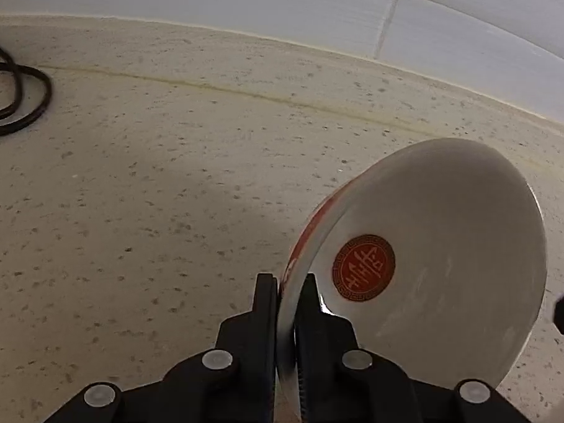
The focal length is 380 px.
Determine whether the white bowl located at (434, 242) must move left or right to become horizontally centred in the image.
=> left
Does the red seal located at (365, 262) come in narrower than 0.59 inches? Reply YES or NO.
=> NO
